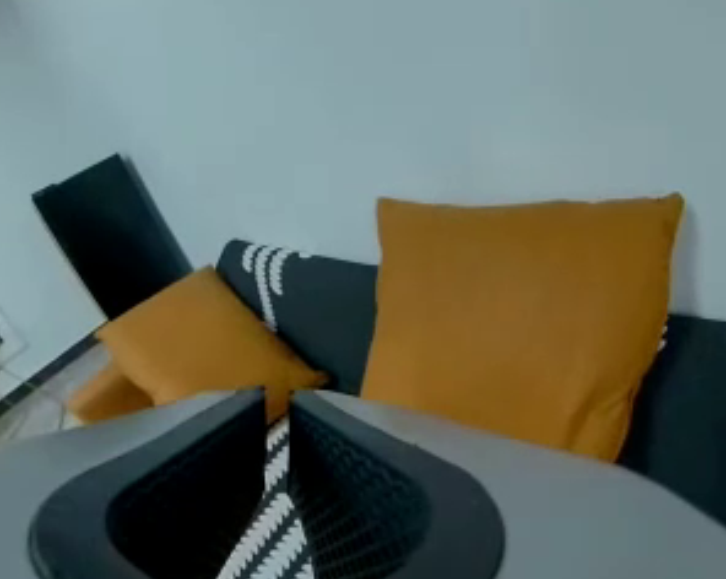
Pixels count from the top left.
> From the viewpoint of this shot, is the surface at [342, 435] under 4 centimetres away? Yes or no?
no
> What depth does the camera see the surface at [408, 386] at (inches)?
roughly 19.3 inches
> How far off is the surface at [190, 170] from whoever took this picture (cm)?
roughly 93.0 centimetres
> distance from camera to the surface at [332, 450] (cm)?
roughly 9.3 centimetres
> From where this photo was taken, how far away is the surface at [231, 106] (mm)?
roughly 650 millimetres
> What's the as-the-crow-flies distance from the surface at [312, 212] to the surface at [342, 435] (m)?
roughly 0.670 metres
